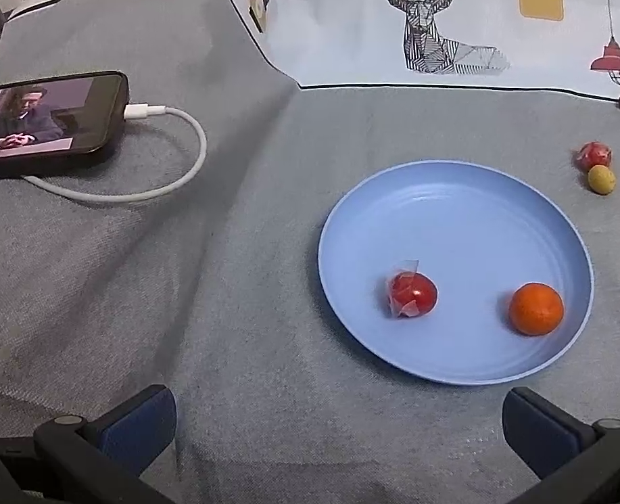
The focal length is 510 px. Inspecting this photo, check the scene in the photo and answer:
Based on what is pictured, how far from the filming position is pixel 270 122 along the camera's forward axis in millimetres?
454

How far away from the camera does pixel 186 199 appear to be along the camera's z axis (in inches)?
11.84

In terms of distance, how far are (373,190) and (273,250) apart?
3.58 inches

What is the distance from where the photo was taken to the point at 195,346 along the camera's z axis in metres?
0.319

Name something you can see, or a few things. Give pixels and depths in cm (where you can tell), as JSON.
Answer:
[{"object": "wrapped red fruit", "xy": [412, 295], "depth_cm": 32.1}, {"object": "light blue plate", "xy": [424, 197], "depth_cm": 39.7}, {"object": "orange", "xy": [536, 308], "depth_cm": 30.4}, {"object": "phone", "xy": [5, 129], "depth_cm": 23.3}, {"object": "white charging cable", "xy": [153, 193]}]

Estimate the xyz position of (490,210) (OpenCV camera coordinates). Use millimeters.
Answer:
(143, -34, 382)

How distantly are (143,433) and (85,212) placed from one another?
0.476 ft

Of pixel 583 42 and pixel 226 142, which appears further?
pixel 583 42

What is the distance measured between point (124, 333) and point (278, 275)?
14.6 cm

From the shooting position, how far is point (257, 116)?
1.376 feet

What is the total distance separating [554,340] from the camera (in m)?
0.303

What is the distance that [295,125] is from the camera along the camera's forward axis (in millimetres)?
477

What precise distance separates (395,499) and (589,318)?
0.633ft

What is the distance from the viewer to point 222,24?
395 millimetres

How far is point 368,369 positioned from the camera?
30.7 cm

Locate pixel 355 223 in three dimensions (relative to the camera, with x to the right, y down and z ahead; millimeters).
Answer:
(34, -21, 377)

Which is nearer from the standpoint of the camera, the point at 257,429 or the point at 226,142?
the point at 257,429

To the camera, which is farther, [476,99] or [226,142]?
[476,99]
